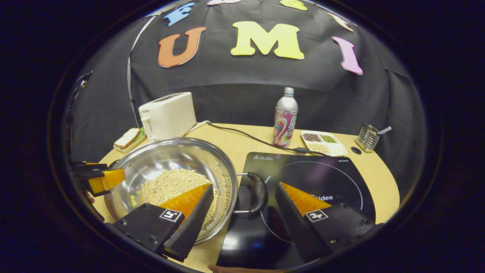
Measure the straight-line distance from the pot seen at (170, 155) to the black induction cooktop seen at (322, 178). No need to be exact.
About 33 centimeters apart.
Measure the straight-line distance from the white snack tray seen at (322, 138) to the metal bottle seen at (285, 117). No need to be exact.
About 21 centimeters apart.
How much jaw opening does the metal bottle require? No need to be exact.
Looks like 6 centimeters.
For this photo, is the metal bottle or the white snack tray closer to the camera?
That would be the metal bottle.
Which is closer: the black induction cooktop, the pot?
The black induction cooktop is in front.
